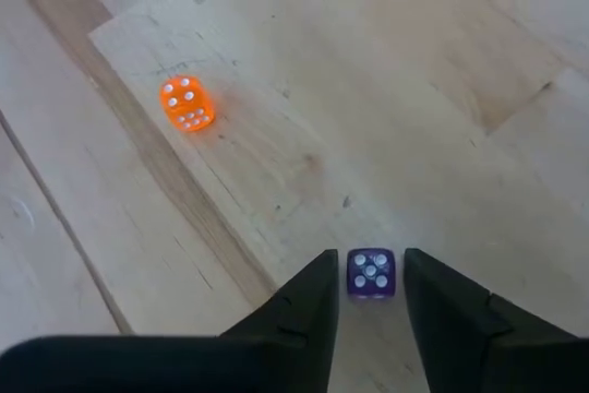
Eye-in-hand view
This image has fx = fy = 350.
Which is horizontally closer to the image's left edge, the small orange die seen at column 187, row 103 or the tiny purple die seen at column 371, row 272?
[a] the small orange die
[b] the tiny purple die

[a] the small orange die

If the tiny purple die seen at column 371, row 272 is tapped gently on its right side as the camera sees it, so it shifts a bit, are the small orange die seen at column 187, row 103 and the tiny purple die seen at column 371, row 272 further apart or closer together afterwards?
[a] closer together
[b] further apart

[a] closer together

